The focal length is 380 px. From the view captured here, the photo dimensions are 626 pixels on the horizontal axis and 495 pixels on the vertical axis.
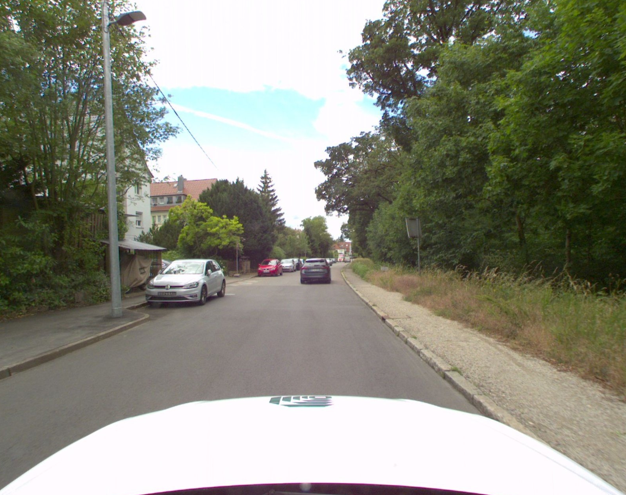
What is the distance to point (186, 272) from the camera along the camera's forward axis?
45.4 feet

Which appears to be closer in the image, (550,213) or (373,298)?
(550,213)

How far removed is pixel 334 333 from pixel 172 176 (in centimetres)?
1043

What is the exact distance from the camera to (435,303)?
966 centimetres

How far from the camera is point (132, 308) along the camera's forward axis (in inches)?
435

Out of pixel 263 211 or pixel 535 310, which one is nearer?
pixel 535 310

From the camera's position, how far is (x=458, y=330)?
23.9 feet

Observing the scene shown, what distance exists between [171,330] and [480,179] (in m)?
9.74

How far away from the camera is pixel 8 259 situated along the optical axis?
353 inches

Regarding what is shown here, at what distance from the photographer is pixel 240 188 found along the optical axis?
35.3 m

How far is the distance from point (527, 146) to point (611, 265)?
5.98 meters

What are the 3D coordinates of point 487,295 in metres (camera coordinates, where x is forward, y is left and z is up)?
(8.12, -3.61, -0.99)

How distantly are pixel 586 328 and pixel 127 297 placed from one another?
13.5 m

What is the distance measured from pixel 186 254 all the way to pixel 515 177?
26100 mm

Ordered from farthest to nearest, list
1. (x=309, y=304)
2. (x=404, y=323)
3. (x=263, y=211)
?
(x=263, y=211), (x=309, y=304), (x=404, y=323)

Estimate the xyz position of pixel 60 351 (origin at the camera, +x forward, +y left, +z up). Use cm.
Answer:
(577, 394, -160)

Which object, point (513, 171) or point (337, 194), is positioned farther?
point (337, 194)

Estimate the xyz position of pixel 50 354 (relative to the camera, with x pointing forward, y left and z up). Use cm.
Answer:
(551, 392, -157)

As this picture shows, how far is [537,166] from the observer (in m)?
9.30

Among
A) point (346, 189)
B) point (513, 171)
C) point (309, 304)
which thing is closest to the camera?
point (513, 171)

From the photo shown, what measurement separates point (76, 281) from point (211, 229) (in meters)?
18.2

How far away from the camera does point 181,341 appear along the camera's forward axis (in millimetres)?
6896

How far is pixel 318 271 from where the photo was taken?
21121 mm
